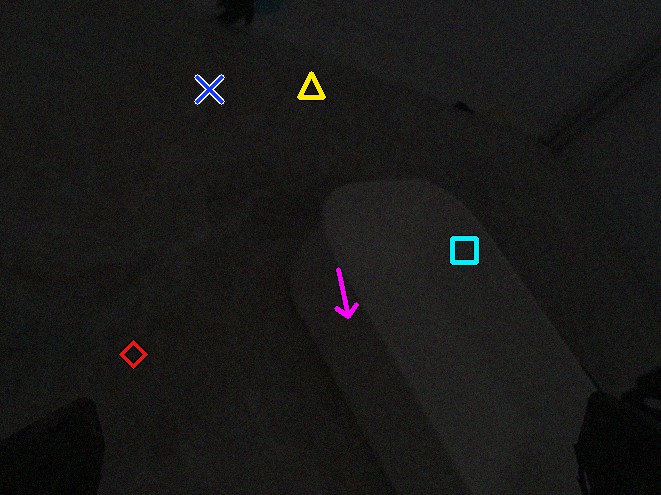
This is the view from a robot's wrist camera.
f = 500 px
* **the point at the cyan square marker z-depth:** 38.3 centimetres
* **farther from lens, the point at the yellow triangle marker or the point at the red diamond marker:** the point at the yellow triangle marker
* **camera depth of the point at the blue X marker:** 39.6 centimetres
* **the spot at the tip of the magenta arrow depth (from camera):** 26.5 centimetres
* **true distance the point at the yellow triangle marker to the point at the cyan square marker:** 23.3 centimetres
